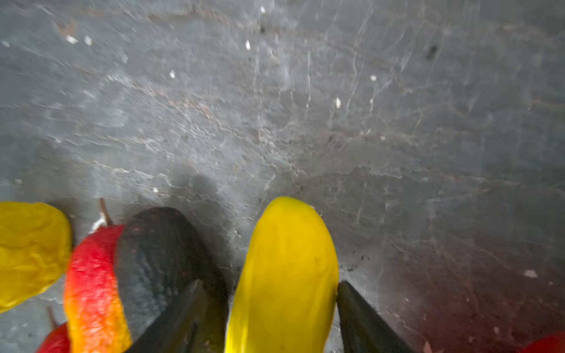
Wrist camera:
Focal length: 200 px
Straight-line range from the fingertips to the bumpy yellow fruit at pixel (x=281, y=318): 12 millimetres.
